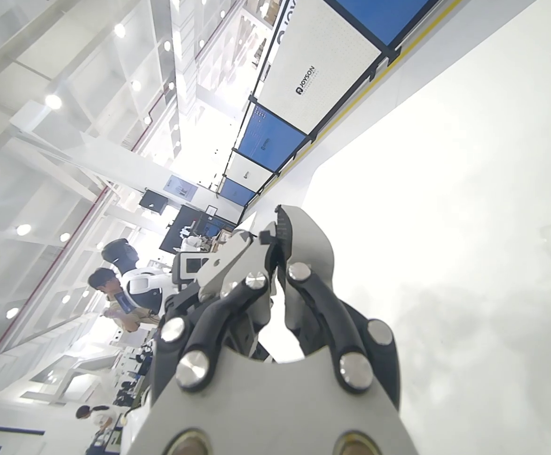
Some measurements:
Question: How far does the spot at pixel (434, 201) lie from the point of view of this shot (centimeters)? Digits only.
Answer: 27.5

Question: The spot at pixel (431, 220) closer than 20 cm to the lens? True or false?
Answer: false

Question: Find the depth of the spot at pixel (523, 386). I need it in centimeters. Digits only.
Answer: 14.8

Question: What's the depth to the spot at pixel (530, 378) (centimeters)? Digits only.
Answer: 14.6

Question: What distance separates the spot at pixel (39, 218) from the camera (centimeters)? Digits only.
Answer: 403.4

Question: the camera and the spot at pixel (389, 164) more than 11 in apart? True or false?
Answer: true

